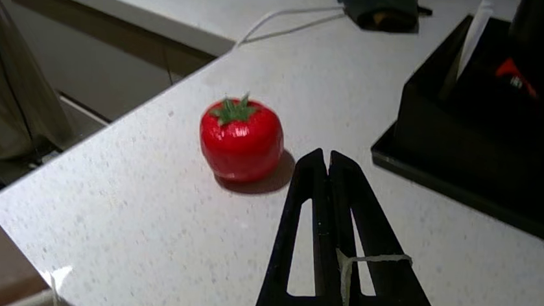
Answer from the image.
Of pixel column 69, row 87 and pixel column 82, row 59, the camera is closer to pixel column 82, row 59.
Of pixel column 114, row 246 and pixel column 170, row 166, the camera is closer to pixel column 114, row 246.
Of pixel column 209, row 235 and pixel column 248, row 54, the camera is closer to pixel column 209, row 235.
The estimated distance from pixel column 248, row 54 to pixel column 82, row 59 is 613 millimetres.
The camera sees pixel column 17, row 241 at a depth of 360 millimetres.
From pixel column 69, row 87 to pixel column 114, row 246 it is 973 millimetres.
